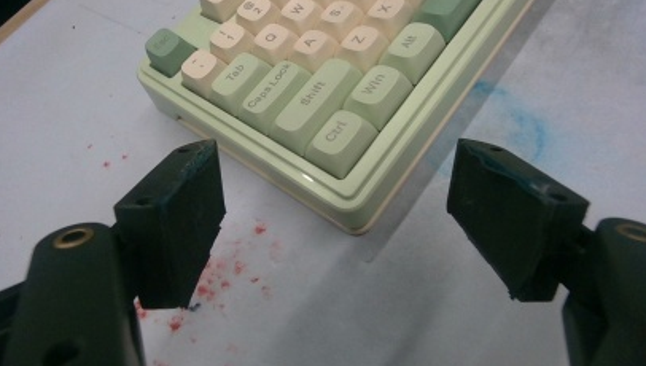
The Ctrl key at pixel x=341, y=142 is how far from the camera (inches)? Depth: 4.7 in.
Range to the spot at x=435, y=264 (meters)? 0.120 m, roughly.
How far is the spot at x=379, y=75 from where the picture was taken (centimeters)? 12.8 cm.
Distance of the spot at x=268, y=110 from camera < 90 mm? No.
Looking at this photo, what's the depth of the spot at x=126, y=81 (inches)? Roughly 8.8 in from the viewpoint.
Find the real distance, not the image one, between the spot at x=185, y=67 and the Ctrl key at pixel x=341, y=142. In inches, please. Roughly 3.3 in.
